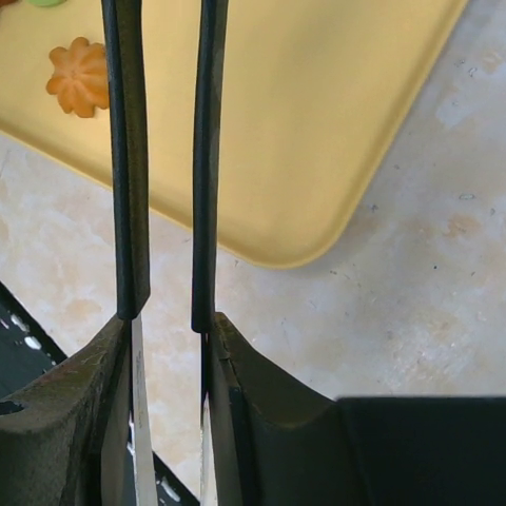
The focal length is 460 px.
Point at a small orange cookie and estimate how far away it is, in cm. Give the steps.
Pixel: (78, 83)
Edge pixels: (74, 40), (79, 116)
Size in pixels = sqrt((79 - 74)^2 + (116 - 40)^2) = 76 px
Real size: about 4.3 cm
Distance = focal length * real size / size in pixels = 460 * 4.3 / 76 = 26.0 cm
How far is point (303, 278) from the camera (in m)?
0.243
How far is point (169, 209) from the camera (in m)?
0.254
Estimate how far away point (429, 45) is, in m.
0.214
